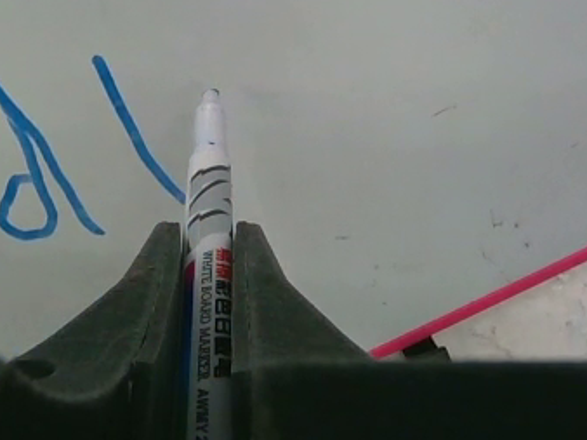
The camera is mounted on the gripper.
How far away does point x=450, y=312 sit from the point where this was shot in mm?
That's 267 millimetres.
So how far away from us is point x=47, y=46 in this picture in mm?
Its depth is about 185 millimetres.
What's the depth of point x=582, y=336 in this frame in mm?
I'd estimate 286 millimetres.
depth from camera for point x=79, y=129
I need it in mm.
Estimated at 201 millimetres.
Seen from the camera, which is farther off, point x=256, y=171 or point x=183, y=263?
Point x=256, y=171 is the farther one.
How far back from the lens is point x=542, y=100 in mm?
That's 233 millimetres.
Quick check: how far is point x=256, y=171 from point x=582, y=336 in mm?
Around 155 millimetres, point to point.
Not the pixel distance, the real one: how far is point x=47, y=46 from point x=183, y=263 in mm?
Roughly 94 millimetres in a straight line.
